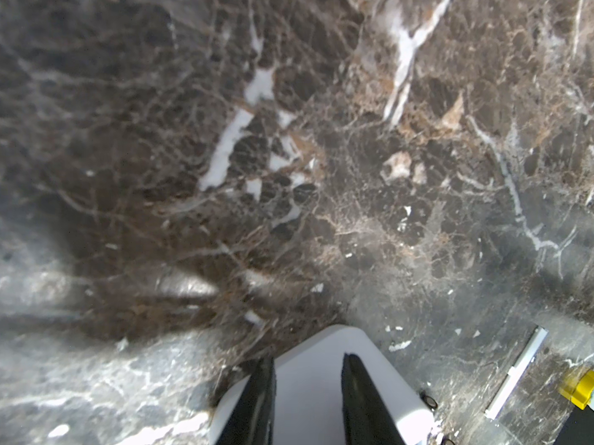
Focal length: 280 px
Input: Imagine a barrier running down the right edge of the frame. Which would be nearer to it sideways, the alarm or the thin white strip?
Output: the thin white strip
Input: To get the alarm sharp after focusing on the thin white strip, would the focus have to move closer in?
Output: yes
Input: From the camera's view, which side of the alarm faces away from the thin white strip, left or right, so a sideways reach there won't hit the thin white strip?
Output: left
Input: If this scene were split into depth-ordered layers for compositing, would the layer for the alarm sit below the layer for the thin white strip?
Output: no
